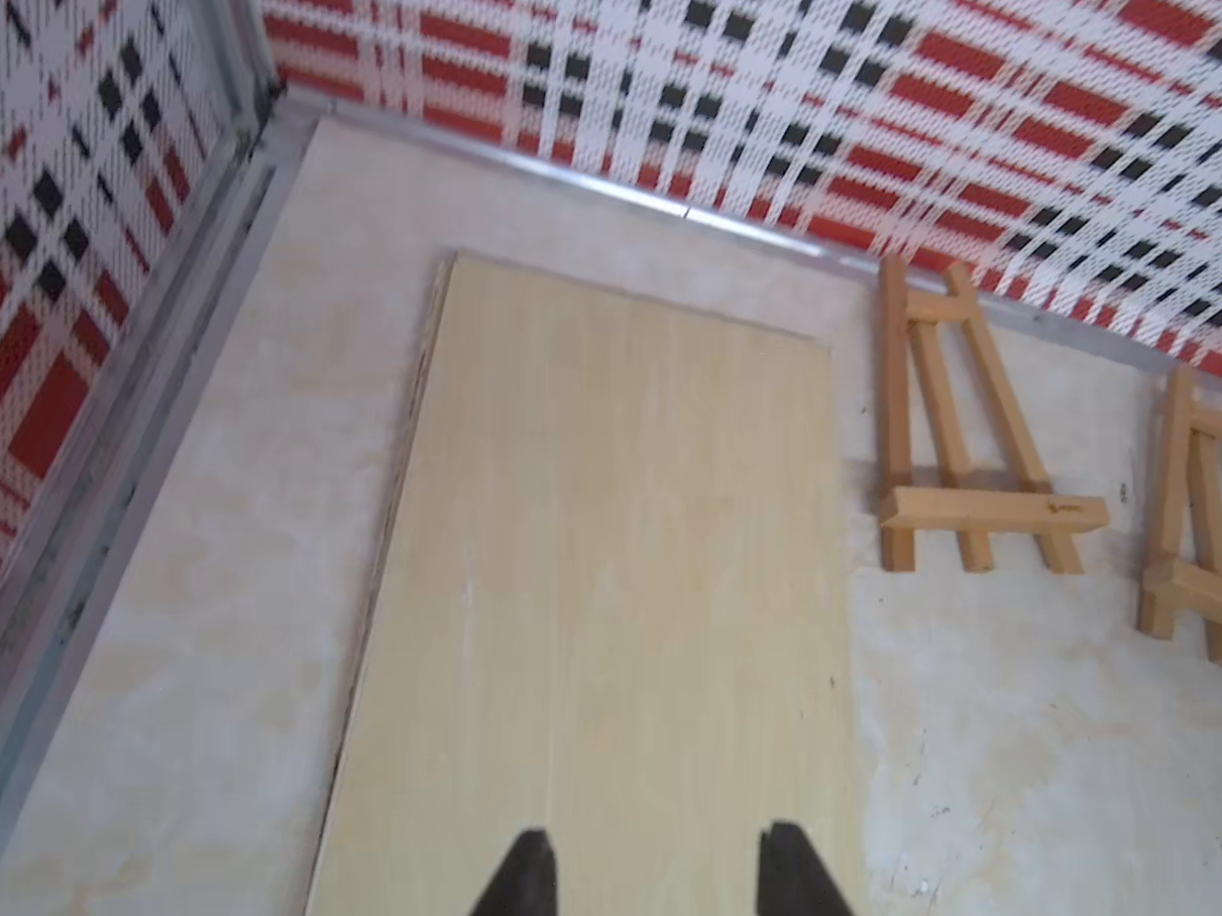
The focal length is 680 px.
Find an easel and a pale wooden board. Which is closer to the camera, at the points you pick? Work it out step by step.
Easel: at (964, 509), depth: about 49.6 cm
Pale wooden board: at (600, 686), depth: about 40.8 cm
Compare the depths: 40.8 < 49.6
Closer: pale wooden board
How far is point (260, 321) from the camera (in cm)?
45.4
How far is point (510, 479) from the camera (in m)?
0.44
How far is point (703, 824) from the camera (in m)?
0.39
